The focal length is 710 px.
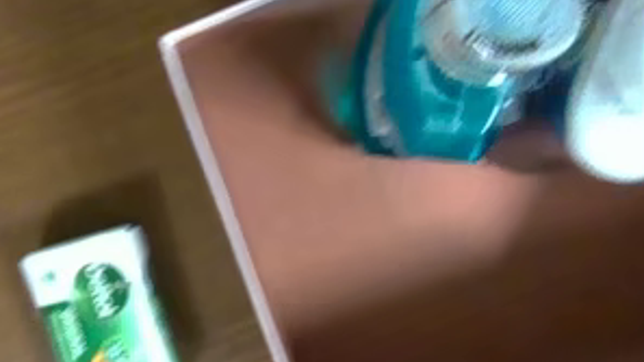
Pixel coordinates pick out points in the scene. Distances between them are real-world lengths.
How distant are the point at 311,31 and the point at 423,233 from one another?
0.11 meters

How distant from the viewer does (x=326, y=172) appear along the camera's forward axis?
34.5 centimetres

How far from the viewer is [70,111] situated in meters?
0.34

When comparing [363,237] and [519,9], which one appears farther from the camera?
[363,237]

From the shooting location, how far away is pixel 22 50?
33.3 centimetres

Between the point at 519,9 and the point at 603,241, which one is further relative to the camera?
the point at 603,241

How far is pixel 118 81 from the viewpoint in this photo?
338 millimetres

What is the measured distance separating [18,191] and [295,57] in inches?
5.98

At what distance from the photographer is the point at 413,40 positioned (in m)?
0.22

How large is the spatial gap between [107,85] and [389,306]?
175 mm

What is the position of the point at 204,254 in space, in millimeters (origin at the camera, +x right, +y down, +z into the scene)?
(-58, 37, 345)

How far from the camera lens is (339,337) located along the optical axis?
0.35m

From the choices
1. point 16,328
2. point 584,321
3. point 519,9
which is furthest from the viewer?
point 584,321

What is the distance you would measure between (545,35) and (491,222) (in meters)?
0.19

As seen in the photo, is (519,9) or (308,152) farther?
(308,152)

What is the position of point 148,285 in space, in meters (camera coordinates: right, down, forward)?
(-0.082, 0.049, 0.322)

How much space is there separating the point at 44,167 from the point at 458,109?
0.21m

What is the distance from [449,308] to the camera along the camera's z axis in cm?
35.4

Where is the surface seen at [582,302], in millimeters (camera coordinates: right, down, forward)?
(122, 59, 359)

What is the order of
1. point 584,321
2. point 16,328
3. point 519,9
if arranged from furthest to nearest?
point 584,321 > point 16,328 > point 519,9

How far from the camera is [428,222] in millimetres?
352

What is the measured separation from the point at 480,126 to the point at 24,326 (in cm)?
24.6

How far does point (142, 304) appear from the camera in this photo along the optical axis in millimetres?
317
